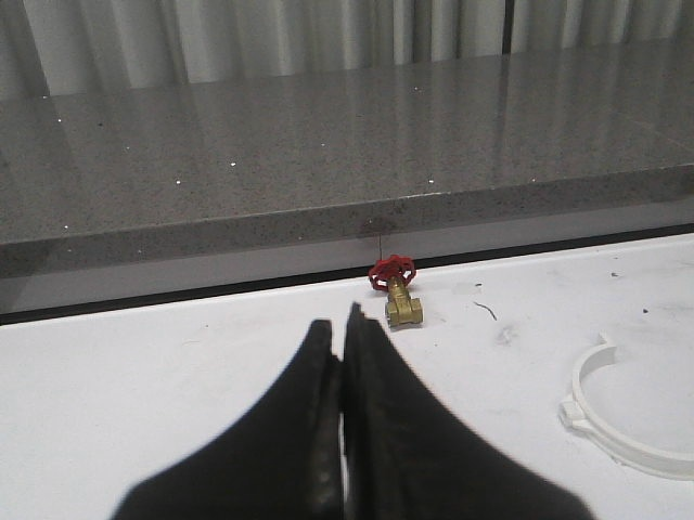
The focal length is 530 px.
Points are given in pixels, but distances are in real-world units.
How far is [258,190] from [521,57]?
0.75 metres

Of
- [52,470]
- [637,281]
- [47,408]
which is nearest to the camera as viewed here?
[52,470]

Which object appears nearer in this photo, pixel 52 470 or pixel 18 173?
pixel 52 470

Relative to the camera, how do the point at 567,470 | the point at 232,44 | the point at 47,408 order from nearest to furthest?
the point at 567,470
the point at 47,408
the point at 232,44

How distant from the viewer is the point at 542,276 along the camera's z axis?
0.59 metres

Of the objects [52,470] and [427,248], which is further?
[427,248]

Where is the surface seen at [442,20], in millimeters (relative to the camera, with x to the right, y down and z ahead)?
(198, -450, 1113)

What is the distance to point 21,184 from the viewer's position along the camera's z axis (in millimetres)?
673

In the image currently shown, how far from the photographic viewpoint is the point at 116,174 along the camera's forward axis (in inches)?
26.88

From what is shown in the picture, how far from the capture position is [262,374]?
1.594 ft

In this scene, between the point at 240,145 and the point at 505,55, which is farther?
the point at 505,55

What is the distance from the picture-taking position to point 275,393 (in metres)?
0.09

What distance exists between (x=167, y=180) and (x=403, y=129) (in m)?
0.33

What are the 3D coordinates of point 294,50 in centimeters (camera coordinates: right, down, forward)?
(-11.1, -38.4, 110.3)

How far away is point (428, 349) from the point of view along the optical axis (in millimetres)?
499

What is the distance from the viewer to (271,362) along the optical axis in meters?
0.50

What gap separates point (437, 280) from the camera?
598 millimetres

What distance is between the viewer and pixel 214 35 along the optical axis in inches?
41.81

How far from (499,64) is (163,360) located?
0.87 metres

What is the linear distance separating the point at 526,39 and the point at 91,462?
1119 mm

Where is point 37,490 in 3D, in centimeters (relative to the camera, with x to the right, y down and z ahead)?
(-23.0, 18.8, 39.5)

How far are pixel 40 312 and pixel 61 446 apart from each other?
8.34 inches

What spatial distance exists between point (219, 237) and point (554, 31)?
94.6 cm
